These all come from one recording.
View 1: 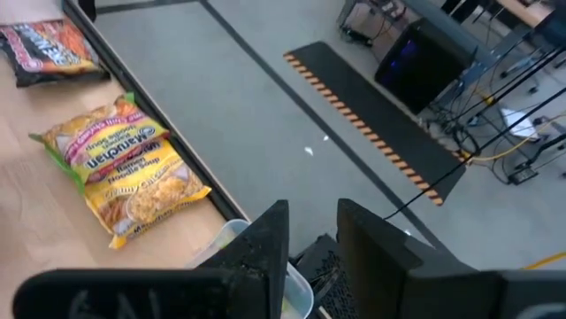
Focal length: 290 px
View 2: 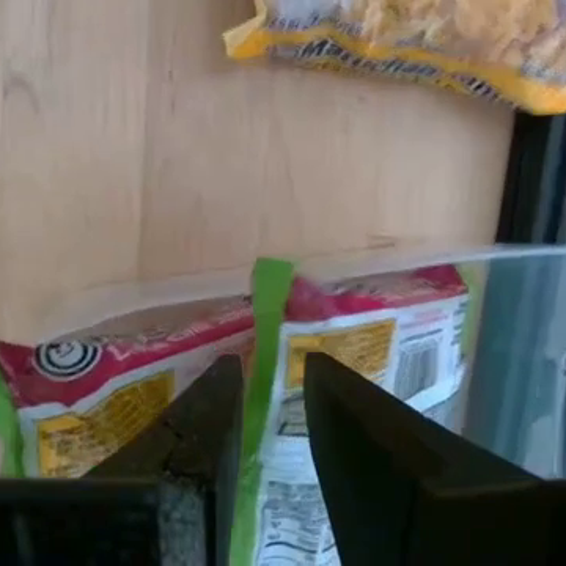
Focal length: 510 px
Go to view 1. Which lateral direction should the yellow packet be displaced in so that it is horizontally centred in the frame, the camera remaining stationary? Right
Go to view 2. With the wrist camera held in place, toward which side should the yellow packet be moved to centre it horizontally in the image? Left
